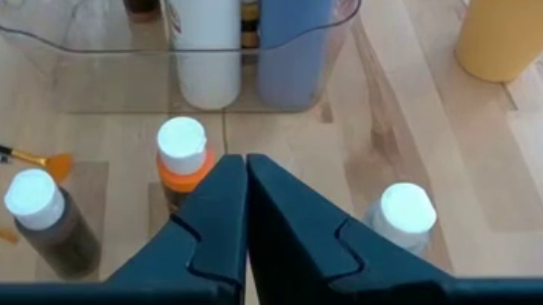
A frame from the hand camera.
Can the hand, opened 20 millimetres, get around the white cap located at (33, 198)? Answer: no
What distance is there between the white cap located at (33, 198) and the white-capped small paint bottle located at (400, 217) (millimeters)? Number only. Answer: 186
